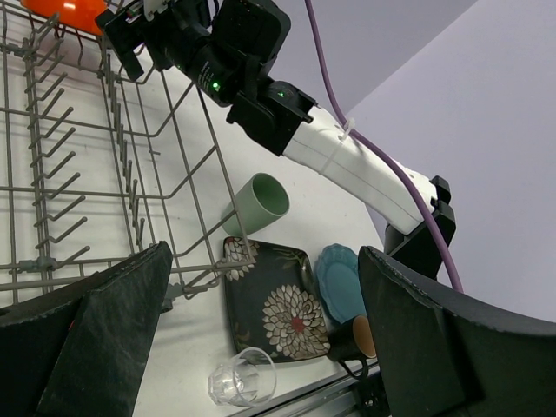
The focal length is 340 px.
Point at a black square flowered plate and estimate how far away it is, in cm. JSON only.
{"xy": [274, 316], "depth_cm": 54.1}
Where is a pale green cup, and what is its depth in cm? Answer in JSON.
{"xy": [259, 213], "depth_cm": 51.3}
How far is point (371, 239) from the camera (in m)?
0.90
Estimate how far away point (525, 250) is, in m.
0.73
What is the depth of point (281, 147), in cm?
38.7
